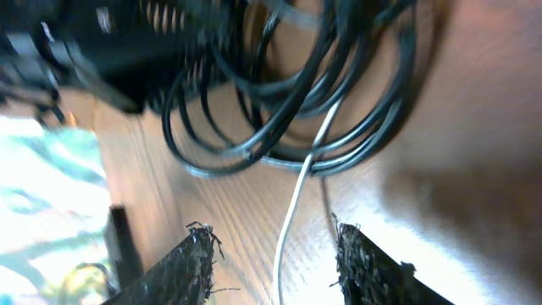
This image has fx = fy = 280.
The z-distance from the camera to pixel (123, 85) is 17 cm.
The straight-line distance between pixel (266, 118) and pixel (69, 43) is 11 cm.
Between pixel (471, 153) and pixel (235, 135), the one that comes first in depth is pixel (471, 153).
